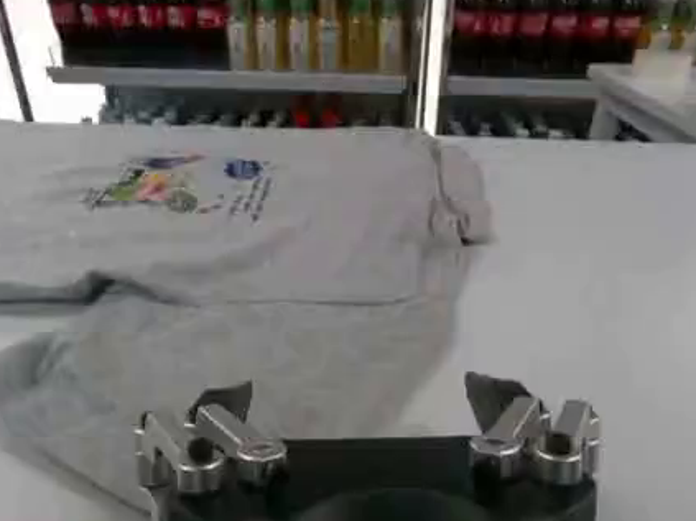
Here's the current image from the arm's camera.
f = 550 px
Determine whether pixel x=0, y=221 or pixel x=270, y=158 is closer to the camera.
pixel x=0, y=221
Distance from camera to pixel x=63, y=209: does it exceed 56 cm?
no
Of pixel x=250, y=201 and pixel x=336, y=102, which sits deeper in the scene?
pixel x=336, y=102
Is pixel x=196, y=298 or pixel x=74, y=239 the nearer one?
pixel x=196, y=298
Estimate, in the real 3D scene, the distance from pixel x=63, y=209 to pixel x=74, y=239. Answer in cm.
6 cm
